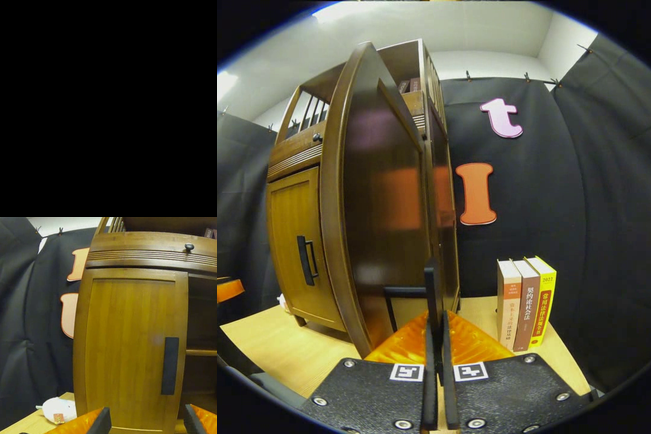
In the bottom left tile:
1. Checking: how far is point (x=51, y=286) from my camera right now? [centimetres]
It's 106.0 centimetres away.
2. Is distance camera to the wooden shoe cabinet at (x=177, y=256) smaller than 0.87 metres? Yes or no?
yes
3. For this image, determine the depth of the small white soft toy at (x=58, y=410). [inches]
The small white soft toy at (x=58, y=410) sits about 19.8 inches away.
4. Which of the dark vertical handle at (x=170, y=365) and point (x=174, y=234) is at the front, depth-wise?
The dark vertical handle at (x=170, y=365) is closer.
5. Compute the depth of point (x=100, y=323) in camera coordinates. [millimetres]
I'd estimate 398 millimetres.
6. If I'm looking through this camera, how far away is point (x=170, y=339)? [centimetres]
I'd estimate 32.0 centimetres.
